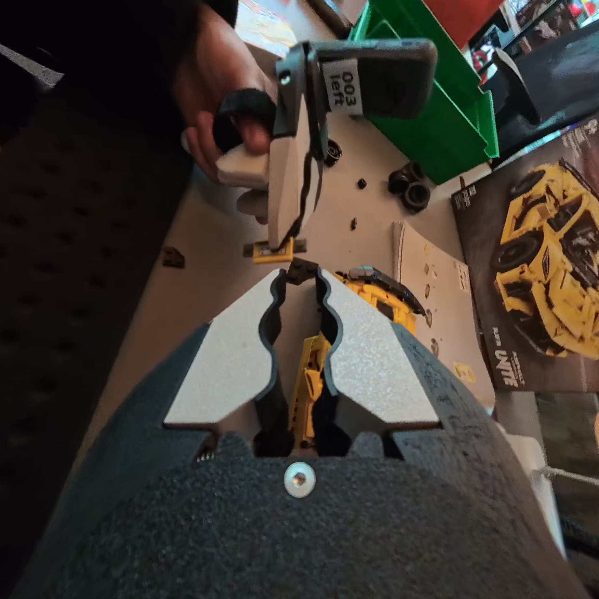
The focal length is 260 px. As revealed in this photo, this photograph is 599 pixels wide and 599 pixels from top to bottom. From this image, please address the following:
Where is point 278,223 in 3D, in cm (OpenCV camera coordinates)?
(-1.2, -4.4, 15.1)

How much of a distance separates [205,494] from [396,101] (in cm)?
25.9

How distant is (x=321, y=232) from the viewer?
0.32m

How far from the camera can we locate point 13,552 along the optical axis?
0.430 ft

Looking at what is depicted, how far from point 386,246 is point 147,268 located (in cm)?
30.6

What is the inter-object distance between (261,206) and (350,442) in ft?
0.65

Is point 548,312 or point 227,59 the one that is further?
point 548,312

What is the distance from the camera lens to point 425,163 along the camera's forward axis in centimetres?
48.7

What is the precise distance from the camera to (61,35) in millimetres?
194

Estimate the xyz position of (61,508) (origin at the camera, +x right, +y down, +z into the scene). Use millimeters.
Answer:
(-135, 118, 151)

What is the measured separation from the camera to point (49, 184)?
0.568 feet

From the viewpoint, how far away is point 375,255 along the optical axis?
0.36m

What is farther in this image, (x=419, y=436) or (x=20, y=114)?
(x=20, y=114)

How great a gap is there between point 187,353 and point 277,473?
4.8cm

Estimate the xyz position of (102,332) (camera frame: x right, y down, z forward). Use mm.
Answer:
(-126, 21, 170)

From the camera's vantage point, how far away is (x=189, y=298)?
0.22 m

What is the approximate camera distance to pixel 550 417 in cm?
197.5

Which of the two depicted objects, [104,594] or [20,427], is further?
[20,427]

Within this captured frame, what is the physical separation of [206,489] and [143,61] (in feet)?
0.92

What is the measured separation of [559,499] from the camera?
174.7cm

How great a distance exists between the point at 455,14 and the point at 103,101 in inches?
38.87

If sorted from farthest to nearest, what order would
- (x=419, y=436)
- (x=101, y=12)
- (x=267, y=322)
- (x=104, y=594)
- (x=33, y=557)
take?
1. (x=101, y=12)
2. (x=33, y=557)
3. (x=267, y=322)
4. (x=419, y=436)
5. (x=104, y=594)

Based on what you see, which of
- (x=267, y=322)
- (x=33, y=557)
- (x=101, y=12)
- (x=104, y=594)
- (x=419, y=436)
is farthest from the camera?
(x=101, y=12)
